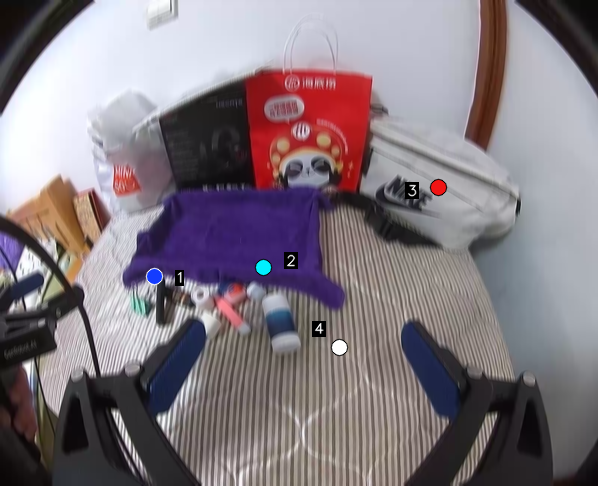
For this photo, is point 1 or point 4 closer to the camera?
point 4

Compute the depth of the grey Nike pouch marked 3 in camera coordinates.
13.7 in

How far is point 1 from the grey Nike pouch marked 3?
21.1 in

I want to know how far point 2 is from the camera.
12.9 in

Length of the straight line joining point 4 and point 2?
6.1 in

